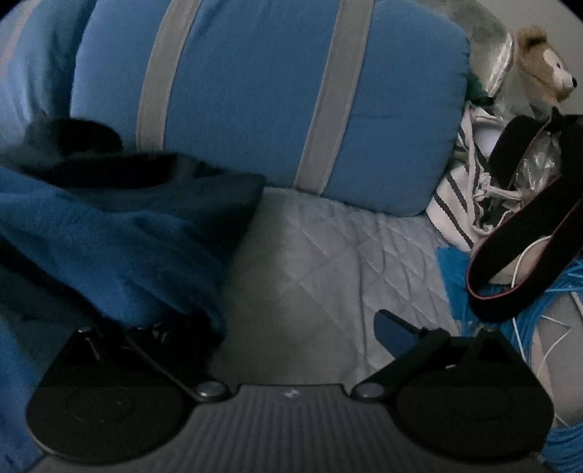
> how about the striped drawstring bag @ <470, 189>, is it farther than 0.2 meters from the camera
Yes.
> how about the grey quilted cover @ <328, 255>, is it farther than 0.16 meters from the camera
Yes.
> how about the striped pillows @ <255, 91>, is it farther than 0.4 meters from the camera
No.
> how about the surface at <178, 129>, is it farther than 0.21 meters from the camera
Yes.
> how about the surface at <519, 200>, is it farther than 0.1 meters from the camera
Yes.
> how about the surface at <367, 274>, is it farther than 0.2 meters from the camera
Yes.
